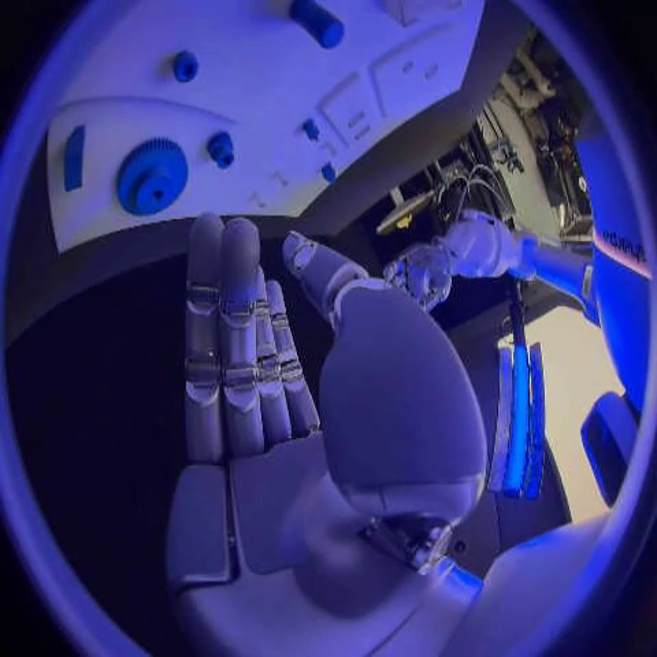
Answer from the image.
what depth is point <242, 182> at
No need to be exact. Say it as you would aloud.
=> one hundred eighty-four millimetres
Given point <325, 153> and point <352, 158>, return the one closer to the camera.
=> point <325, 153>
distance point <325, 153> and point <352, 158>
No need to be exact. Say it as you would aloud.
=> seventy-six millimetres
Of the two, point <331, 137> and point <390, 179>, which is closest to the camera?
=> point <331, 137>
